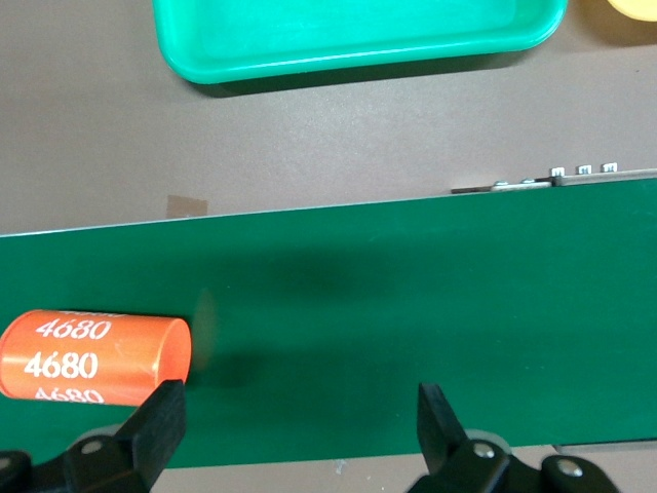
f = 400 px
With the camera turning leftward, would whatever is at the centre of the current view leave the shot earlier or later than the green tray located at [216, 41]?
earlier
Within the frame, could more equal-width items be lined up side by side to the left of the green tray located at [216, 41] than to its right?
no
